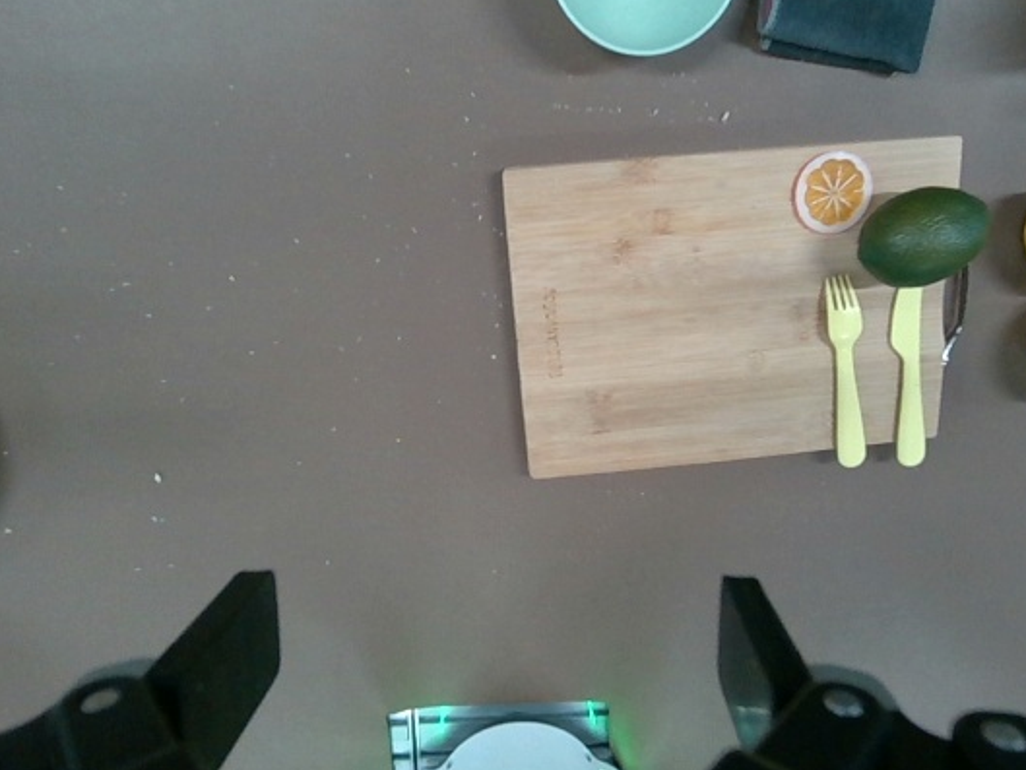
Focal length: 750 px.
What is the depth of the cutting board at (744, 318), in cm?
58.2
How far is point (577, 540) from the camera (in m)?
0.62
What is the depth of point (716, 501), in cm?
61.5
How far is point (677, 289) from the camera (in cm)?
54.8
